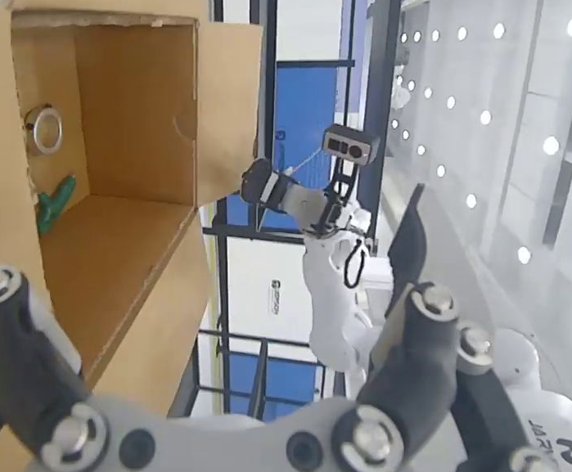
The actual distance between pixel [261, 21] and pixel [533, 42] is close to 196.8 inches.
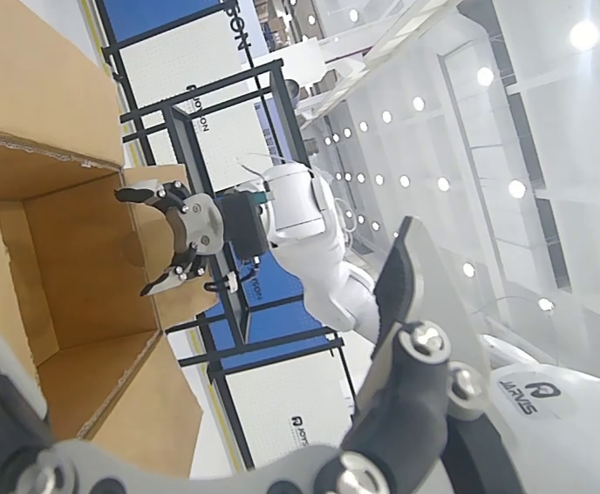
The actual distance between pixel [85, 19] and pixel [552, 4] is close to 167.2 inches.
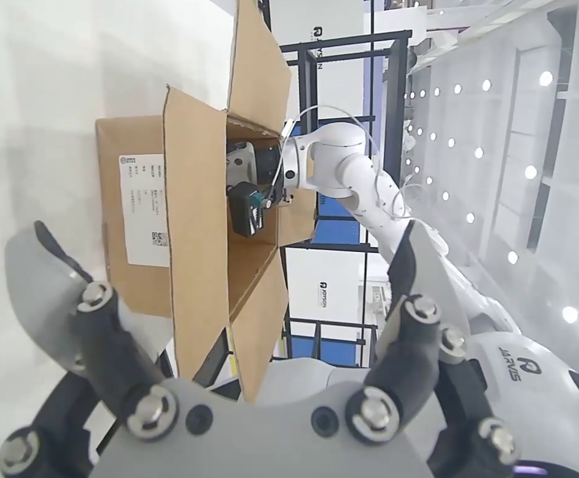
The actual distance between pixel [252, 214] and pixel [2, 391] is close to 11.3 inches.
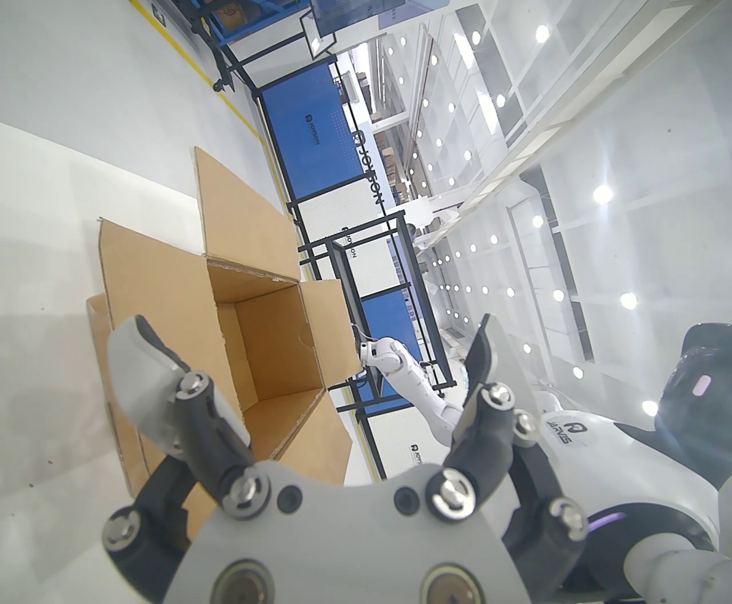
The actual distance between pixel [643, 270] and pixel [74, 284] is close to 202.5 inches.
